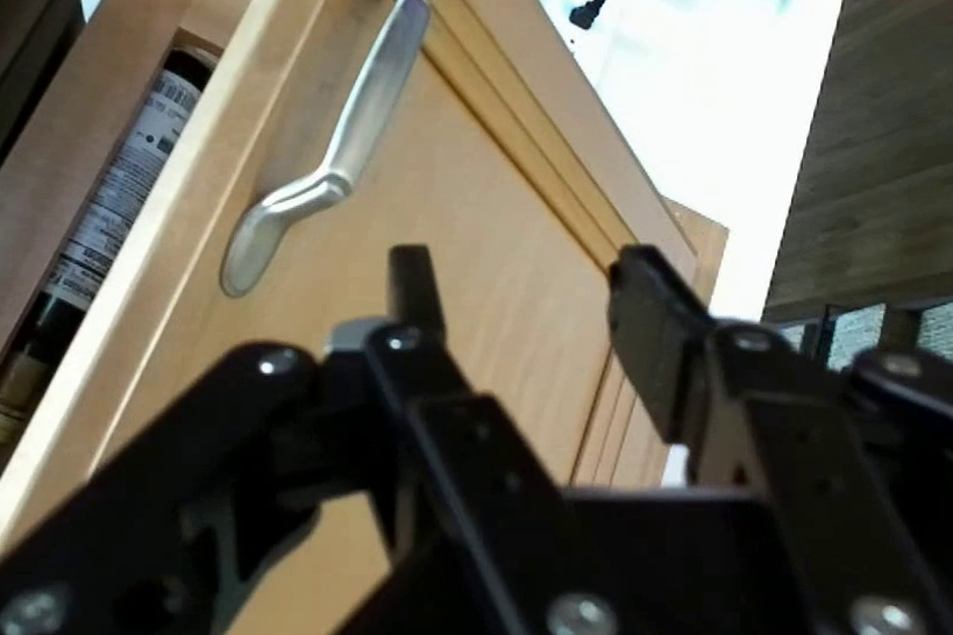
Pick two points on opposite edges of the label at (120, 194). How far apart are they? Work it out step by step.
Real size ~ 14.0 cm
Endpoints: (64, 300), (183, 79)
Size in the image = sqrt((183 - 64)**2 + (300 - 79)**2) = 251 px
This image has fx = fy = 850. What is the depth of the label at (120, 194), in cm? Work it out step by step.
Depth = focal length * real size / size in the image = 850 * 14.0 / 251 = 47.4 cm
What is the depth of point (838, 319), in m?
3.870
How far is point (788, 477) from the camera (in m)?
0.090
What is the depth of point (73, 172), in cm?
42.7
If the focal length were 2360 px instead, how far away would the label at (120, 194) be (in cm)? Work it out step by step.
Depth = focal length * real size / size in the image = 2360 * 14.0 / 251 = 131.6 cm
